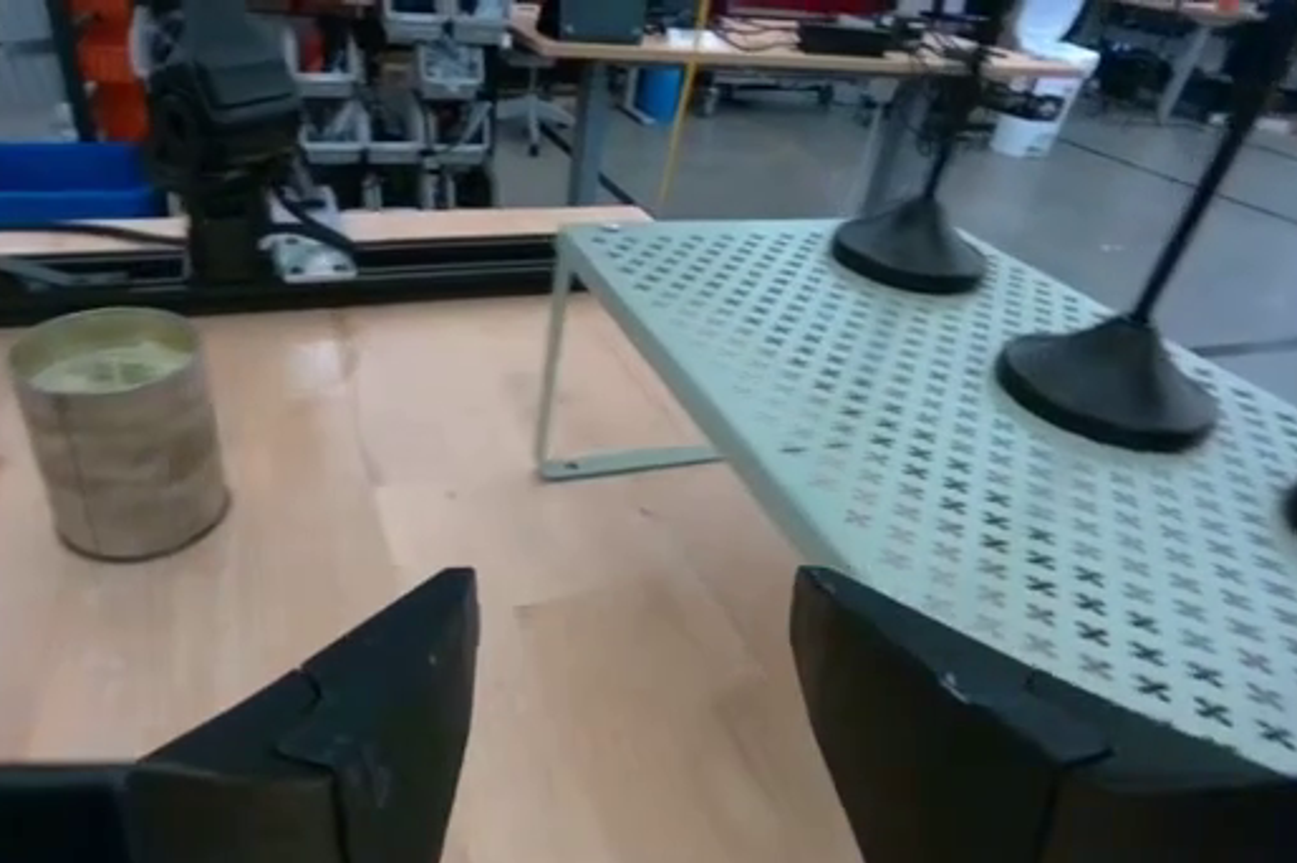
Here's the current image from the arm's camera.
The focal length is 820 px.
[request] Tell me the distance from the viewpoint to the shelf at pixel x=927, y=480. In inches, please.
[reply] 9.1 inches
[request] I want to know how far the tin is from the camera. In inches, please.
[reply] 12.9 inches
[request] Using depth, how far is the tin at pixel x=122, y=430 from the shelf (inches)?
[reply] 11.7 inches
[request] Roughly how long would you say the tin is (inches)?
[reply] 4.5 inches
